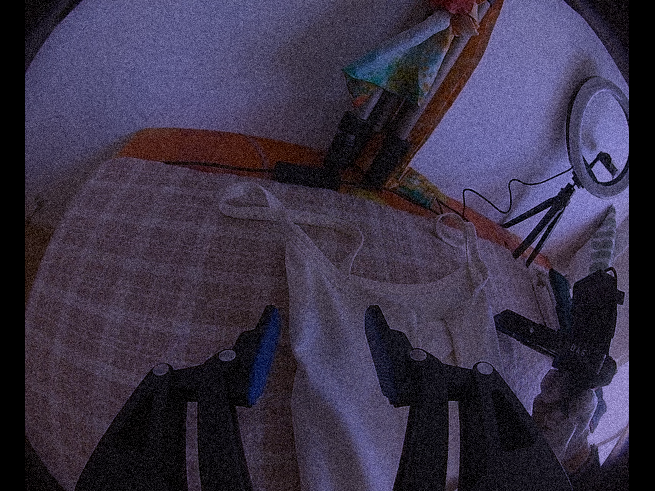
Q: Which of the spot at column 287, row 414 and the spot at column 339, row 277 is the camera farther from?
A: The spot at column 339, row 277.
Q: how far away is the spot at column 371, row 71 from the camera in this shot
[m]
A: 0.139 meters.
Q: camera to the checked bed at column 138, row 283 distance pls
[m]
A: 0.117 meters.
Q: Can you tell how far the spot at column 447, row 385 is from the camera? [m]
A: 0.061 meters.
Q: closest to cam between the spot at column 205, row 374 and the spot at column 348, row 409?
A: The spot at column 205, row 374.
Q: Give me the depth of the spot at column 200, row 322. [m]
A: 0.121 meters.
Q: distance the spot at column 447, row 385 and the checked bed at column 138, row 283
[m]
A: 0.175 meters.
